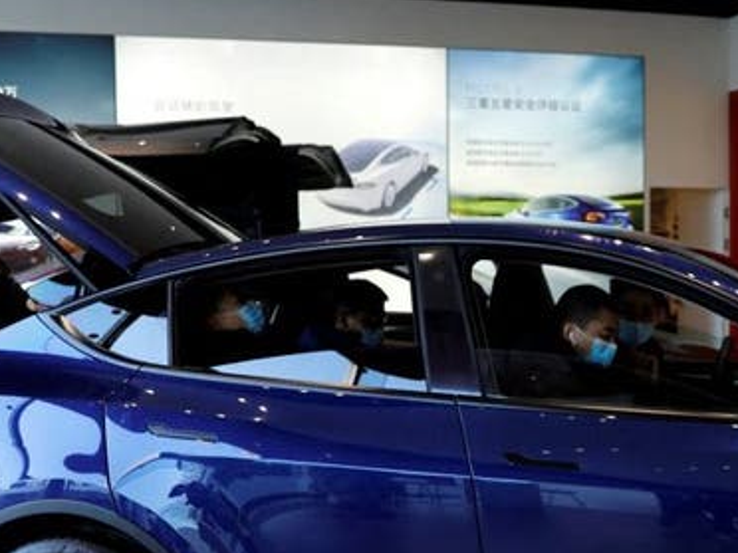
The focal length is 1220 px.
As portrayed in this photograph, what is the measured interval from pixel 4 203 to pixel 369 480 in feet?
4.77

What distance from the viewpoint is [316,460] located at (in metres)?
2.97

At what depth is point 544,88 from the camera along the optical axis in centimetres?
1175

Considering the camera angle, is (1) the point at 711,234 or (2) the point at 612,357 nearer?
(2) the point at 612,357

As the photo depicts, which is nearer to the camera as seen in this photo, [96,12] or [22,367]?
[22,367]

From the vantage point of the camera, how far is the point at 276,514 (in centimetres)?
299

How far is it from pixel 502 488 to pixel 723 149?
10.3 metres

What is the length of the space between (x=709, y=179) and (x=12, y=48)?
21.9 ft

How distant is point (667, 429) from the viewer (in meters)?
2.76

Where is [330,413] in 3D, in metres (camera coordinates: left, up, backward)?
(0.09, -0.34, -3.03)

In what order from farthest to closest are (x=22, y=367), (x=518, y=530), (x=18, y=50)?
(x=18, y=50) → (x=22, y=367) → (x=518, y=530)

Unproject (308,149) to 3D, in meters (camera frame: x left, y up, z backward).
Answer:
(0.32, 0.71, -7.01)

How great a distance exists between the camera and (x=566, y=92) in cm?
1183

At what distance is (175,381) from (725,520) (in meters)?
1.42

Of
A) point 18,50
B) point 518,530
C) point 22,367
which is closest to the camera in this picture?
point 518,530

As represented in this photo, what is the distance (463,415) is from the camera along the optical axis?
9.55 feet

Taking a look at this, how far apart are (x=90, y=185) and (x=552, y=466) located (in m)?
1.71

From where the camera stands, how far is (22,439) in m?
3.26

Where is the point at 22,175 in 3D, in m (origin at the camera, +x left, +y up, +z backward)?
(0.96, 0.28, -3.62)

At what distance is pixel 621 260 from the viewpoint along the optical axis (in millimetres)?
2958

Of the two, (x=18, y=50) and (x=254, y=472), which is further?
(x=18, y=50)

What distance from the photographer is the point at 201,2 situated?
444 inches

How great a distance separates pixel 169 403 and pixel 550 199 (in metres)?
9.01
